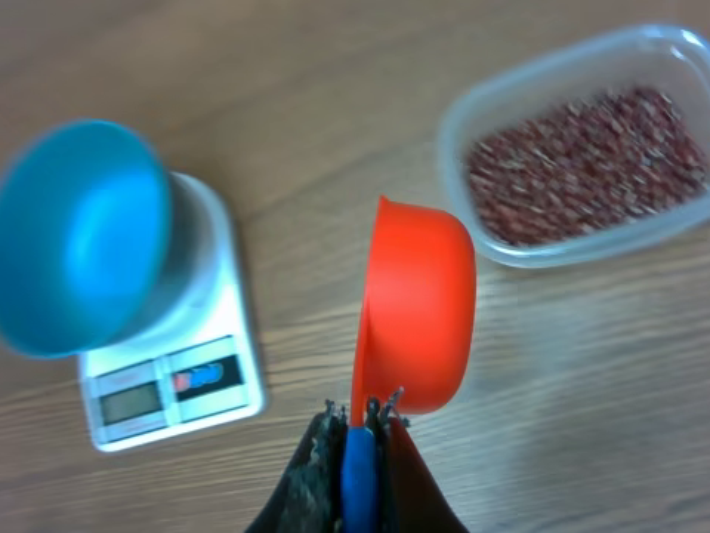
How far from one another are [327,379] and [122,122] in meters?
0.335

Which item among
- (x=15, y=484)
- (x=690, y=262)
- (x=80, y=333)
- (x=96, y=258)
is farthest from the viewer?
(x=15, y=484)

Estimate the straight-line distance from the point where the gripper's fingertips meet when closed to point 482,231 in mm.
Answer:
198

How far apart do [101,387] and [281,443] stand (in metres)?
0.162

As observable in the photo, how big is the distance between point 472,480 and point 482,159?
213 mm

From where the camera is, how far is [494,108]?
0.297m

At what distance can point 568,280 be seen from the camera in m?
0.319

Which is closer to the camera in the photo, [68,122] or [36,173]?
[36,173]

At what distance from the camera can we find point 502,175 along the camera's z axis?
30.6cm

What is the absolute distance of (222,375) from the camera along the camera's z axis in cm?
37.0

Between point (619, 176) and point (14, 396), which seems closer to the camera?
point (619, 176)

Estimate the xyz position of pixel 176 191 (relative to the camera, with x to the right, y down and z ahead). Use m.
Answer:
(-0.123, -0.052, 0.335)

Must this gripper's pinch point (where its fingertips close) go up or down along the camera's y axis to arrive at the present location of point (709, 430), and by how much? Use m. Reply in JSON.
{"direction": "down", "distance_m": 0.063}

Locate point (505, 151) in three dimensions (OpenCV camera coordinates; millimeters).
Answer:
(98, -75, 310)

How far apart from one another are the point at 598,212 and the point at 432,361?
20.6 centimetres

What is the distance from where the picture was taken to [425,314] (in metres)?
0.115

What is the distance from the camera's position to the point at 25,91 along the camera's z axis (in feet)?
1.778

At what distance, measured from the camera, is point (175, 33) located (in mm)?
485

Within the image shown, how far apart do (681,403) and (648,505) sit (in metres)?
0.064

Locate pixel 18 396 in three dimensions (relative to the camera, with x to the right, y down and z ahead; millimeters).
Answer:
(-314, 121, 457)

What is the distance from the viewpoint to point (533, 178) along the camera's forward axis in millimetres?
295

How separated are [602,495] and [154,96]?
0.502 metres

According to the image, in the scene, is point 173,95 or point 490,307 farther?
point 173,95

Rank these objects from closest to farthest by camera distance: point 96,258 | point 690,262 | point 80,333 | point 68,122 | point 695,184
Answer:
point 695,184
point 690,262
point 80,333
point 96,258
point 68,122

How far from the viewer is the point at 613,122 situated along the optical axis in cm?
29.5

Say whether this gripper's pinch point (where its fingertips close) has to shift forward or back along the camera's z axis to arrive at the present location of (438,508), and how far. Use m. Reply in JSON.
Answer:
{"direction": "back", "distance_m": 0.035}

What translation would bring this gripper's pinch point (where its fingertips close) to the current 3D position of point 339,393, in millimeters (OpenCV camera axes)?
(-14, 59, 262)
